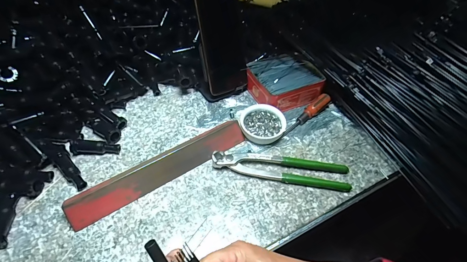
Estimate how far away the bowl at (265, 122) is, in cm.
44.3
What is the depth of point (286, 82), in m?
0.480
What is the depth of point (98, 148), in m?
0.390
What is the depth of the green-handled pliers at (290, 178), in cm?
39.5
